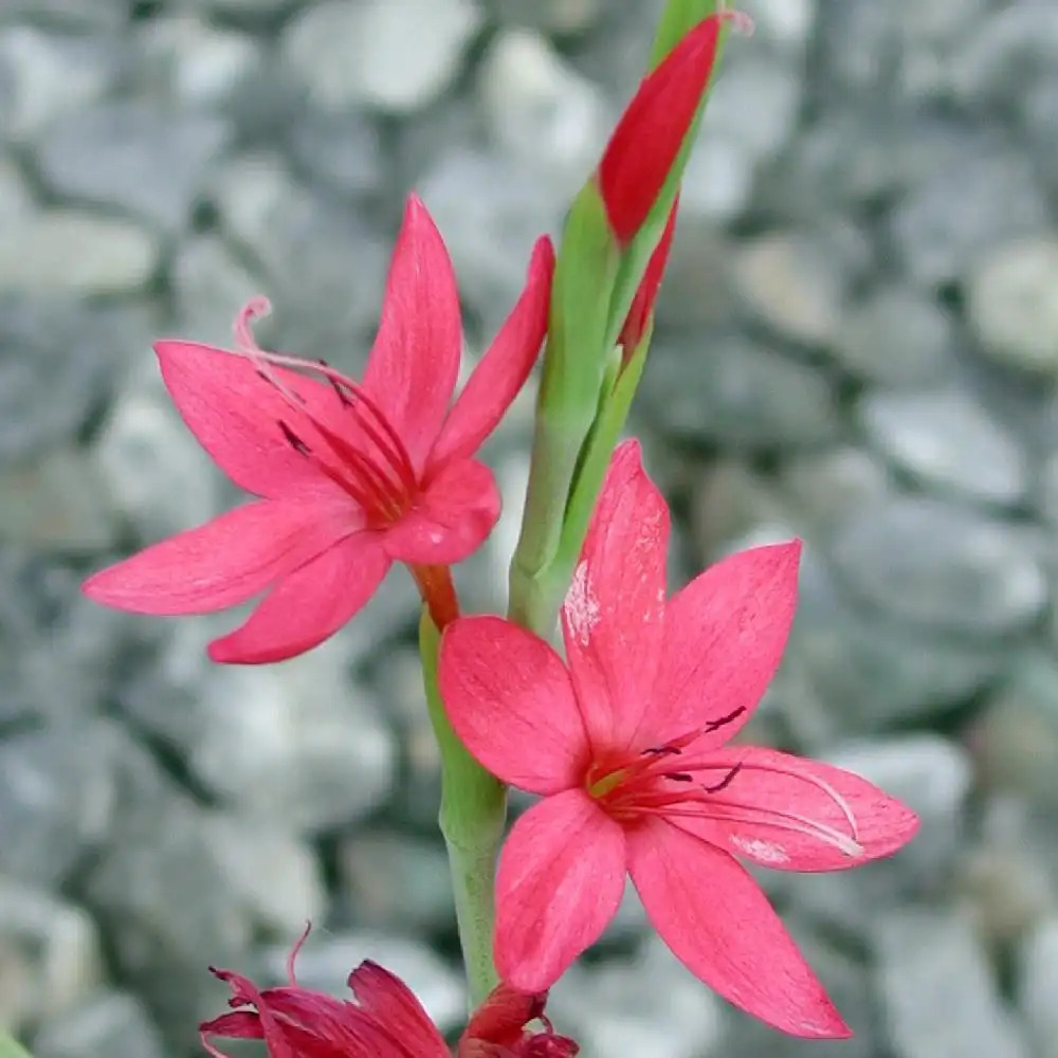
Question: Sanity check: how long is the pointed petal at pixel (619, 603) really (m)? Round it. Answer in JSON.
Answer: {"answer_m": 0.03}

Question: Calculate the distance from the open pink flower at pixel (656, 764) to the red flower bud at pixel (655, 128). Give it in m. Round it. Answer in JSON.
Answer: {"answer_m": 0.06}

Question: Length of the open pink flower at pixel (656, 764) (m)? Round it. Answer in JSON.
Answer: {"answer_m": 0.05}

